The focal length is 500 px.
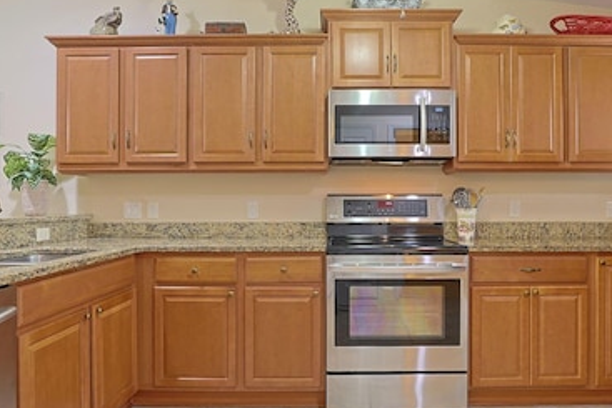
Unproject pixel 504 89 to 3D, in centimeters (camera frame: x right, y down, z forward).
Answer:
(124, -72, 310)

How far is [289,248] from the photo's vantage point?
2915mm

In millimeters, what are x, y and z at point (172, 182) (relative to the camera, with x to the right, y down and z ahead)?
(-911, -144, 3591)

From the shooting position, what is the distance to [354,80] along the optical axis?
3.12m

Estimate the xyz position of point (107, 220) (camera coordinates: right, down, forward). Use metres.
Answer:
(-1.36, 0.12, 3.62)

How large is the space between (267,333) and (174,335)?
0.54 metres

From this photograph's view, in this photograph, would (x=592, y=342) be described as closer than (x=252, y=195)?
Yes

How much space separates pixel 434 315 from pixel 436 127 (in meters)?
1.14

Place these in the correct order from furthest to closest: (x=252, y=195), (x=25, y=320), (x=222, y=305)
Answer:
1. (x=252, y=195)
2. (x=222, y=305)
3. (x=25, y=320)

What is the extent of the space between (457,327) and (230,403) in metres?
1.39

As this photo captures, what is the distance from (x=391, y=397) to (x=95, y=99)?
2.54 m

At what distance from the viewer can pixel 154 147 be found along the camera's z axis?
3260 millimetres

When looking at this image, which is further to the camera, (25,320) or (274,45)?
(274,45)

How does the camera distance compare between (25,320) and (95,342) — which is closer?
(25,320)

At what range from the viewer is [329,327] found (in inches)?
112

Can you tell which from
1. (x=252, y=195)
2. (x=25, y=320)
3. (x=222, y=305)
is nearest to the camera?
(x=25, y=320)

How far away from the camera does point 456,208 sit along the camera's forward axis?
3383 millimetres

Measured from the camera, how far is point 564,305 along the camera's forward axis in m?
2.80

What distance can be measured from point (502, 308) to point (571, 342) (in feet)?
1.47

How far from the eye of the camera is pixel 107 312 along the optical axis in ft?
8.53

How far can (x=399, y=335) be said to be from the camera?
9.23 feet

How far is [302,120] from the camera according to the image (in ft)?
10.4

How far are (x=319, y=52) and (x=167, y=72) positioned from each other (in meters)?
0.95
